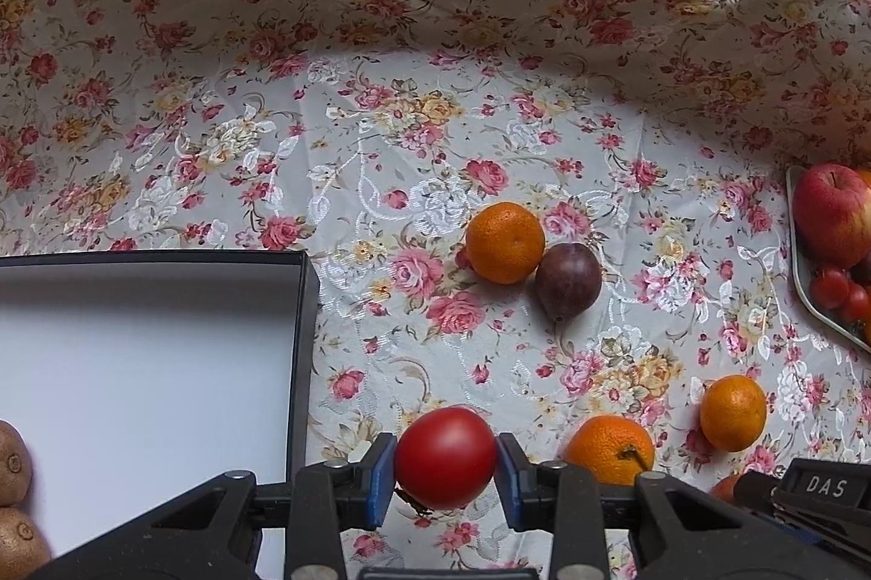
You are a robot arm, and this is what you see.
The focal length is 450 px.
Could you check if the red tomato @ (446, 456) is to the left or right of the cherry tomato @ (829, 284) in this image?
Left.
In terms of width, is the red tomato @ (446, 456) smaller than 2 cm?
No.
Does sliding the cherry tomato @ (829, 284) across to the red tomato @ (446, 456) bring it closer to the camera or take it farther from the camera?
Closer.
Does the cherry tomato @ (829, 284) need to move down or up in the image so that it reaches the red tomato @ (446, 456)?
Down.
